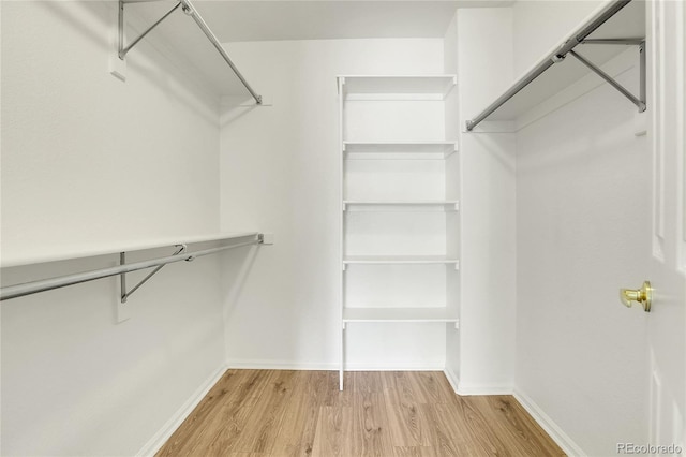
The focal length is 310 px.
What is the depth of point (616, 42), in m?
0.97
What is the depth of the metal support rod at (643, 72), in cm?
103.8
